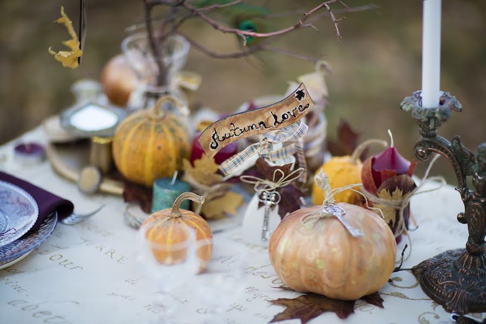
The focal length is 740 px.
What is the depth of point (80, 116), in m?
1.152
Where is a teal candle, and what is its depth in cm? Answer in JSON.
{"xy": [168, 193], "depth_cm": 98.8}
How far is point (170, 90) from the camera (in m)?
1.178
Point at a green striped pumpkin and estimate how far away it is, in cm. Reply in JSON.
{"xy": [150, 146], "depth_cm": 105.1}
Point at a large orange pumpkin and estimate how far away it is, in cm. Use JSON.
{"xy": [333, 253], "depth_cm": 83.1}
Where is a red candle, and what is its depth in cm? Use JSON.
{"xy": [389, 180], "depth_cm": 91.6}
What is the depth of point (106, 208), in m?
1.073
